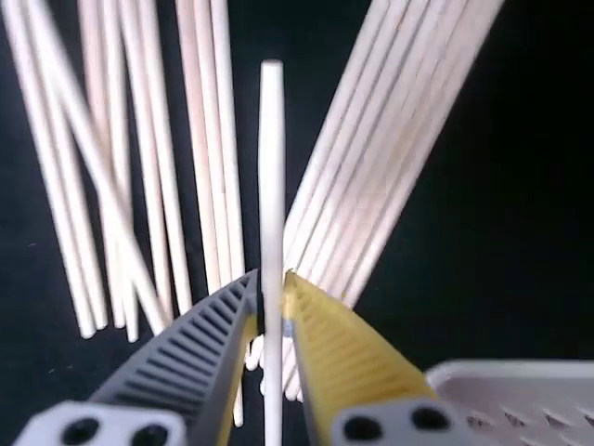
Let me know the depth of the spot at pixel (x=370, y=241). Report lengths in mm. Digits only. 172
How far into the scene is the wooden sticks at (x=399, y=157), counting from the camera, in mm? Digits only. 162
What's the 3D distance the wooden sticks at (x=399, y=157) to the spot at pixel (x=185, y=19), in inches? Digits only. 4
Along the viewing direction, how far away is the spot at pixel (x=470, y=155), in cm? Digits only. 16
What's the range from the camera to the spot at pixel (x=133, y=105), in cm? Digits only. 16
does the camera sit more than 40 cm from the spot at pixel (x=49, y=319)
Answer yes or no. No.
